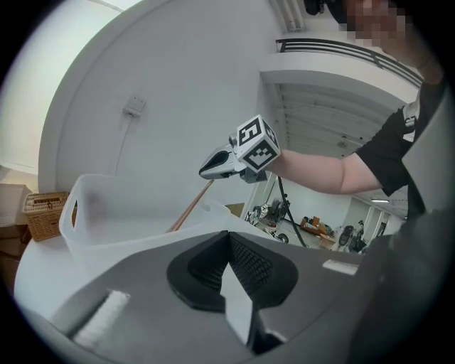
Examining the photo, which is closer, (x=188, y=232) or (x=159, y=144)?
(x=188, y=232)

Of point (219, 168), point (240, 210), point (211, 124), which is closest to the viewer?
point (219, 168)

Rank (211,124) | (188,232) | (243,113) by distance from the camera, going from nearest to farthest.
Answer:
(188,232) < (211,124) < (243,113)

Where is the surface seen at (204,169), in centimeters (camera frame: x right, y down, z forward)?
(-5.7, -3.1, 26.9)

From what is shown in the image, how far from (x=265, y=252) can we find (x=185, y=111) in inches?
28.70

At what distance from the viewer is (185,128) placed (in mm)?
591

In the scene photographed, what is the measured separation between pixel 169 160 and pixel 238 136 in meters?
0.513

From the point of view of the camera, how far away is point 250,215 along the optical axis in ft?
9.377

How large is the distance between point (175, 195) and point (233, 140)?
612 mm

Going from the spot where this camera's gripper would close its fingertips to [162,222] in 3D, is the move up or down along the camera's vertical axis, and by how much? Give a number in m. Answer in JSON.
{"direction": "down", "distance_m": 0.174}

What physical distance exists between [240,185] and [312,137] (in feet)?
7.750

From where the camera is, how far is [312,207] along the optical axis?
4356 mm

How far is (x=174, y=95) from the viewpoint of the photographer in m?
0.458

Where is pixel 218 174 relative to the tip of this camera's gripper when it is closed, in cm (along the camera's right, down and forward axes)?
(-3.1, -6.7, 14.2)

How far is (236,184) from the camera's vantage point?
54.89 inches

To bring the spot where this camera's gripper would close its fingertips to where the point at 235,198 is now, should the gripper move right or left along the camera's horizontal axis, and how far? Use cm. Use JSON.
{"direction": "right", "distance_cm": 9.6}

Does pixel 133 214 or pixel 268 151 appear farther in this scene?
pixel 133 214

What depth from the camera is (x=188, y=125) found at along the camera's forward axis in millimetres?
602

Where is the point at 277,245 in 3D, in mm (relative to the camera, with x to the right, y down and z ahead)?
(39, 50, 72)

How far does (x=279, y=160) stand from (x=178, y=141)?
0.573 meters

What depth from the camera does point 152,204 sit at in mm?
554

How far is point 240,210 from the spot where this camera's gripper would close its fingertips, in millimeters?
1741

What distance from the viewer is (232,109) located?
0.871 metres

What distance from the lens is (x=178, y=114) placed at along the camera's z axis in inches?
20.56

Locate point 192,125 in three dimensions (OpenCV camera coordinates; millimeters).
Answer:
(-225, -357, 624)

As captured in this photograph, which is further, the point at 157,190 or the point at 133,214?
the point at 157,190

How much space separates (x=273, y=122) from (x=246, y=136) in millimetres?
2164
